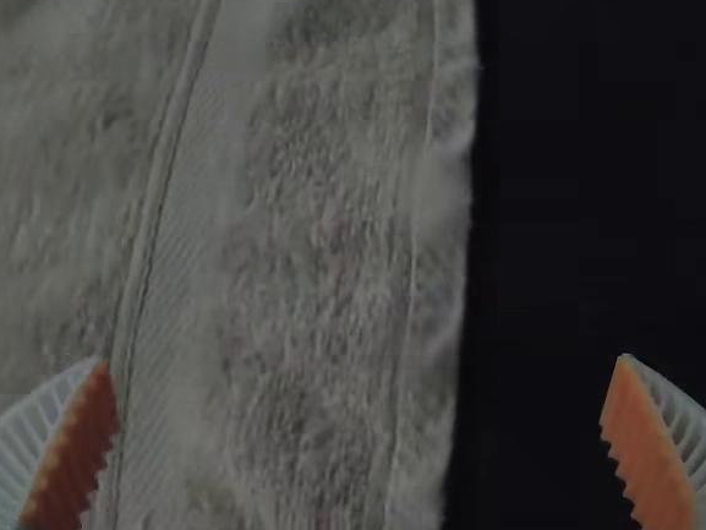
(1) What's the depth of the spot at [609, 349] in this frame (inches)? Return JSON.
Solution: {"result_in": 6.1}
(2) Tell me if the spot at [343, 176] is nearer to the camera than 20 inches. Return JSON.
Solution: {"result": true}
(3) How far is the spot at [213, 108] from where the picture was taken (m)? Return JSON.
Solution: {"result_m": 0.192}
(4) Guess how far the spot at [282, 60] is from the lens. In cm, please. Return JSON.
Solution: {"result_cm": 19.3}
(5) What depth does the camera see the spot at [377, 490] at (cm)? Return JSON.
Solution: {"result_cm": 15.2}
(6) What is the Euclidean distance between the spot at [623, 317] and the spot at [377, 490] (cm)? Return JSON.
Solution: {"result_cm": 7.4}
